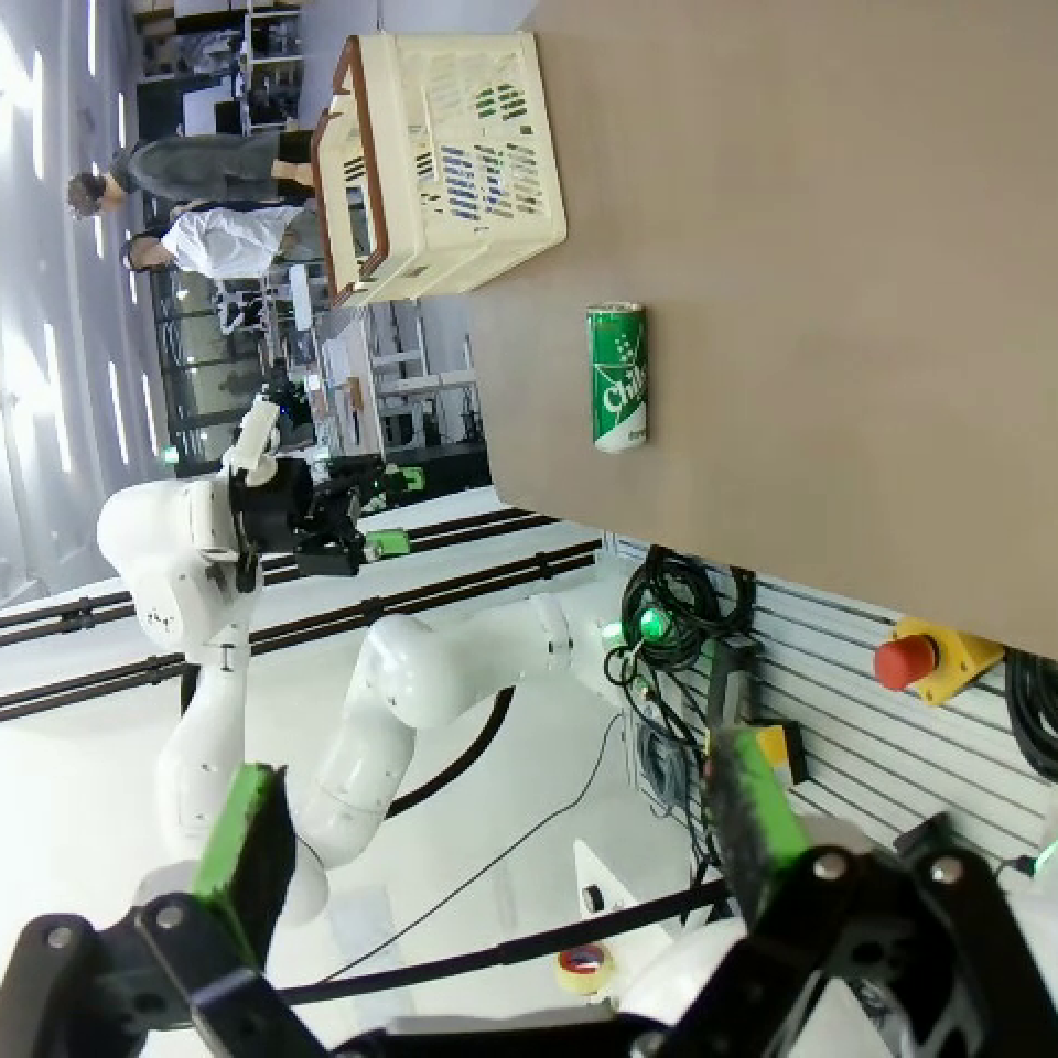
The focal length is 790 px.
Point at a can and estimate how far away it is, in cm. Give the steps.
Location: (616, 375)
Edge pixels: (617, 305), (617, 452)
Size in the image = 452 - 305 = 147 px
Actual size ≈ 13.8 cm
Depth = focal length · actual size / size in the image = 790 · 13.8 / 147 = 74.2 cm
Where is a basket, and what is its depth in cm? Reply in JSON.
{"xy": [457, 131], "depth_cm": 73.8}
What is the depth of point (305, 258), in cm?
374.9
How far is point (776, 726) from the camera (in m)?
0.817
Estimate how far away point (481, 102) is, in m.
0.740
